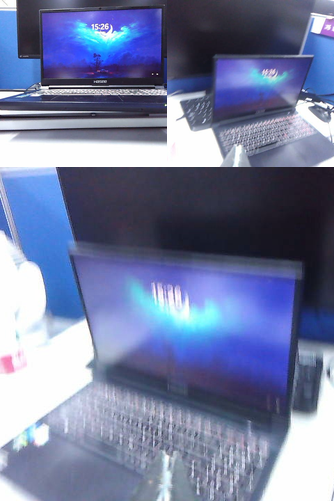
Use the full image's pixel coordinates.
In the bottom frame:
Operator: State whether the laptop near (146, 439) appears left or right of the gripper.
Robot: Left, that's it.
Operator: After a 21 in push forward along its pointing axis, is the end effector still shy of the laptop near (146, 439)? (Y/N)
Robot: N
